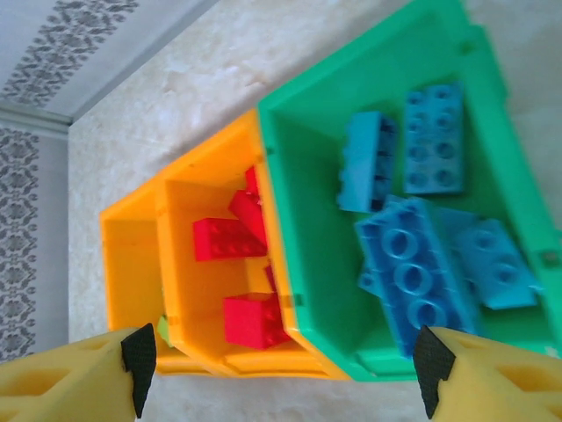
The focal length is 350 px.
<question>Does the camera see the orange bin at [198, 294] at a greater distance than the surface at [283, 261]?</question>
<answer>yes</answer>
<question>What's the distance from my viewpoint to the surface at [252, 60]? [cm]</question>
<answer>33.8 centimeters</answer>
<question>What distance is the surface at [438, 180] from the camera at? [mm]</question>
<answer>196 millimeters</answer>
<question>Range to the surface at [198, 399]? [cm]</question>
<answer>36.8 centimeters</answer>
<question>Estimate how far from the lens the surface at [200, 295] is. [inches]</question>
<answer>11.0 inches</answer>
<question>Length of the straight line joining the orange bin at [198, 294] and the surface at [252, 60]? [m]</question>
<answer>0.228 meters</answer>
